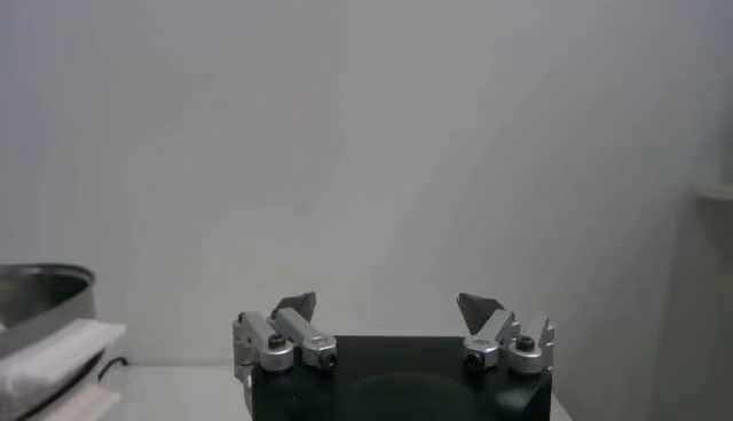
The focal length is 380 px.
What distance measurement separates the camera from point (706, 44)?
1.680 ft

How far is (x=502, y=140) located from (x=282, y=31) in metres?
0.354

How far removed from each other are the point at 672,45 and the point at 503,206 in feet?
1.035

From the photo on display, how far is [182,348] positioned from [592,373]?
2.229 ft

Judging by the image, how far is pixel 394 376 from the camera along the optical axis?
137 millimetres

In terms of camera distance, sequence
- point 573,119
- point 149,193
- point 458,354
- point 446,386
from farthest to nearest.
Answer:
point 149,193 → point 573,119 → point 458,354 → point 446,386

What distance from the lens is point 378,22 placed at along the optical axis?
0.525 metres

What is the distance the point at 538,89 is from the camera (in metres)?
0.532

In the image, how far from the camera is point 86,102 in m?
0.572

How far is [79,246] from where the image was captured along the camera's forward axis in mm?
610

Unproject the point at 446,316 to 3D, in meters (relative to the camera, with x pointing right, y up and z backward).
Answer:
(0.120, -0.166, -0.598)

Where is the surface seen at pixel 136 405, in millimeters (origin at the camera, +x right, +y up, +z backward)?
(-331, -274, -525)

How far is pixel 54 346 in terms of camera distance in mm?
289

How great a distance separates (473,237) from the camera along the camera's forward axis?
0.574 meters

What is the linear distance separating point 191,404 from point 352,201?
0.367 m

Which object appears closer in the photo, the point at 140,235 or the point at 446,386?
the point at 446,386

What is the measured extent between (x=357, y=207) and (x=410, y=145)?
0.399ft

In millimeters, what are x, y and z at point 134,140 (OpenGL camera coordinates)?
(-366, 112, -576)

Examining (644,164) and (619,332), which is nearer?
(644,164)

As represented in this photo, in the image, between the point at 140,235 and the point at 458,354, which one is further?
the point at 140,235

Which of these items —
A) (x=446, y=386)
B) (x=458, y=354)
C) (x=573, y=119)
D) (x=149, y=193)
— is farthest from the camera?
(x=149, y=193)

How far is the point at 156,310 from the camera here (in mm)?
615

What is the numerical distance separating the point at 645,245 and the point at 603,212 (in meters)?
0.086
